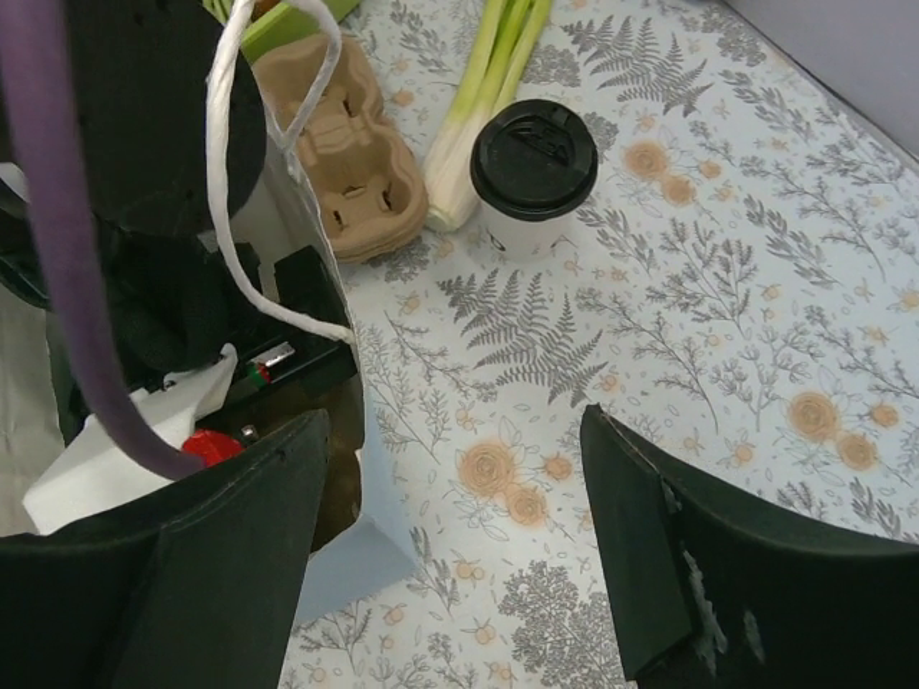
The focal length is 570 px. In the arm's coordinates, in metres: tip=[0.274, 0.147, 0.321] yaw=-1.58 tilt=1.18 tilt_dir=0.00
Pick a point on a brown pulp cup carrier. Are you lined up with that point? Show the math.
Brown pulp cup carrier: pixel (359, 164)
Where the gripper would land if lowered straight down: (471, 493)
Gap right in the picture ≈ -0.091 m
Gap up in the picture ≈ 0.265 m
Picture right, in the arm's axes = (cos(yaw), sin(yaw)) = (cos(-1.58), sin(-1.58)) = (-0.009, -1.000)
Picture up, in the arm's axes = (-sin(yaw), cos(yaw)) = (1.000, -0.009)
Move = gap right * picture right + gap up * picture up = -0.091 * (-0.009, -1.000) + 0.265 * (1.000, -0.009) = (0.266, 0.089) m
Target = tip + move = (0.274, 0.147) + (0.266, 0.089) = (0.540, 0.236) m
Length of the move = sqrt(0.266^2 + 0.089^2) = 0.280 m
Lined up (within 0.02 m)? 0.280 >= 0.02, so no
